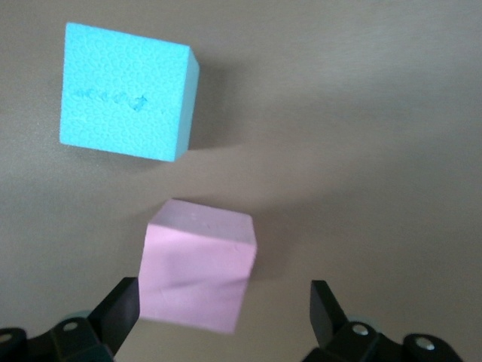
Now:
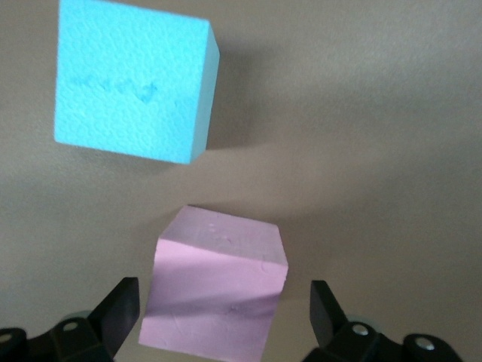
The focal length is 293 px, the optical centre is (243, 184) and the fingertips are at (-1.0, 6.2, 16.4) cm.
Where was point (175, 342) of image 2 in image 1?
[162, 311]
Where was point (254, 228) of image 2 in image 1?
[229, 217]
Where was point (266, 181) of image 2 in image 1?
[241, 177]
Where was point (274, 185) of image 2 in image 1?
[247, 181]
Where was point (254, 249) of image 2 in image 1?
[229, 233]
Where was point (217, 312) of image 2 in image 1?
[198, 286]
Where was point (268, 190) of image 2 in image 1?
[242, 185]
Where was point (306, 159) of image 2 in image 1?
[275, 158]
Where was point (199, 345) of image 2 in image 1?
[183, 313]
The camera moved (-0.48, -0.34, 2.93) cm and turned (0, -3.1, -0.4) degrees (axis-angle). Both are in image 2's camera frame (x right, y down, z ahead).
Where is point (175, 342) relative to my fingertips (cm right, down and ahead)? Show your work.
Same point in image 1: (162, 311)
Lens distortion: small
Corrected for the turn = (162, 311) rotated by (0, 3.1, 0.4) degrees = (178, 309)
Shift in y = 309 - 342 = -33 px
Pixels from centre = 309 - 184 = 125 px
Depth = (focal length * move down - pixels from centre * move ahead) / shift = (293 * (-0.34) - 125 * 2.93) / (-33) = (-99.62 - 366.25) / (-33) = -465.87 / (-33) = 14.1 cm
Right of the camera = (x - centre x) * depth / focal length = (175 - 243) * 14.1 / 293 = -3.3 cm
Down from the camera = (y - centre y) * depth / focal length = (342 - 184) * 14.1 / 293 = 7.6 cm
From the fingertips = (right, down, depth) - fingertips = (-3.3, 7.6, 14.1) - (-1.0, 6.2, 16.4) = (-2.3, 1.4, -2.3) cm
Would the fingertips close on that exact spot? maybe
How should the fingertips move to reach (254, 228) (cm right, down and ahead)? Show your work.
Same point in image 1: (229, 217)
Lens distortion: small
Corrected for the turn = (229, 217) rotated by (0, 3.1, 0.4) degrees = (245, 217)
Shift in y = 217 - 228 = -11 px
Pixels from centre = 217 - 184 = 33 px
Depth = (focal length * move down - pixels from centre * move ahead) / shift = (293 * (-0.34) - 33 * 2.93) / (-11) = (-99.62 - 96.69) / (-11) = -196.31 / (-11) = 17.8 cm
Right of the camera = (x - centre x) * depth / focal length = (254 - 243) * 17.8 / 293 = 0.7 cm
Down from the camera = (y - centre y) * depth / focal length = (228 - 184) * 17.8 / 293 = 2.7 cm
From the fingertips = (right, down, depth) - fingertips = (0.7, 2.7, 17.8) - (-1.0, 6.2, 16.4) = (1.7, -3.5, 1.4) cm
Would the fingertips close on that exact spot? no
